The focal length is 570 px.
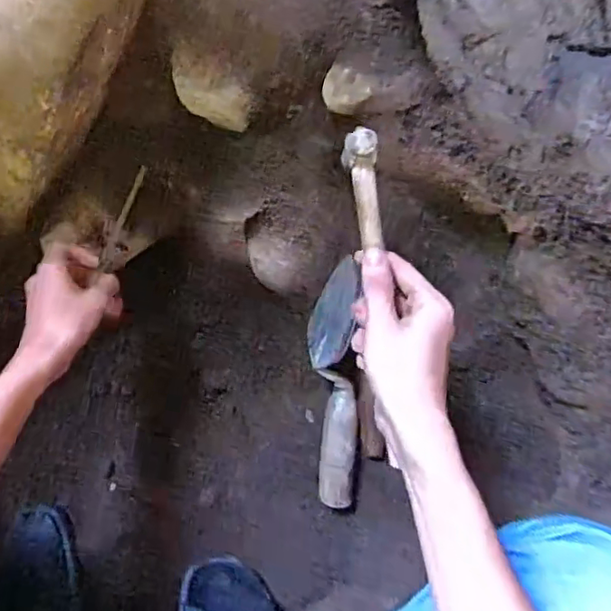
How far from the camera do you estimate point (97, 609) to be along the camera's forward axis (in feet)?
2.081

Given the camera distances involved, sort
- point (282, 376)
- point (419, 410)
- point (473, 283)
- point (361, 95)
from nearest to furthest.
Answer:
point (419, 410), point (361, 95), point (473, 283), point (282, 376)

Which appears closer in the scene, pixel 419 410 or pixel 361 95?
pixel 419 410

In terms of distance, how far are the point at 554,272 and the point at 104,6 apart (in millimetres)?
463

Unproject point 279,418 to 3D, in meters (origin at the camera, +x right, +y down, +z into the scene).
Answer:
(-0.040, 0.125, 0.699)

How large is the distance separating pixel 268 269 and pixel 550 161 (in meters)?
0.332

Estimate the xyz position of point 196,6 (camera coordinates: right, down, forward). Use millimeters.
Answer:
(-111, -303, 528)

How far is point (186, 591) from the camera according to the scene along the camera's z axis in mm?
658

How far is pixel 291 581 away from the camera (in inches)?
27.42

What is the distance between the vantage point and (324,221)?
0.660m

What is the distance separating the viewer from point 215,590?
0.659 m

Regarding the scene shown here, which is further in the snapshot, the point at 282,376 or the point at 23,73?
the point at 282,376

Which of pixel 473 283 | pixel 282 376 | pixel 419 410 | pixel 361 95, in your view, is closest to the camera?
pixel 419 410

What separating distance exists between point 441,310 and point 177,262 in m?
0.382

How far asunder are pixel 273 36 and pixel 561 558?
1.565ft

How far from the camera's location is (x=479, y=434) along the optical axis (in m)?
0.687

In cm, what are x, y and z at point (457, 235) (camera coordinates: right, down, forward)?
(15.0, -8.0, 63.8)

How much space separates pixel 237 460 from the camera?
696mm

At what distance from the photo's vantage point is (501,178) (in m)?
0.547

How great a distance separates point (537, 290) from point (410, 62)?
23.6cm

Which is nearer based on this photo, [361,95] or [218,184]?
[361,95]

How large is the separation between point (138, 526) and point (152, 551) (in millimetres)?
30

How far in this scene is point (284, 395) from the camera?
703 millimetres
